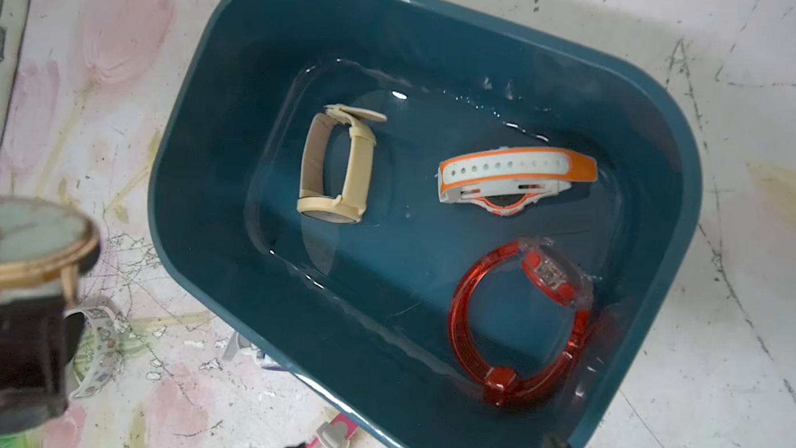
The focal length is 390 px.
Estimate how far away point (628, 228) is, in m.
0.181
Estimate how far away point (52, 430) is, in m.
0.325
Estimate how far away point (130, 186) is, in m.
0.313
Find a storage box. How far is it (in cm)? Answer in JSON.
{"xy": [203, 159], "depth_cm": 22.9}
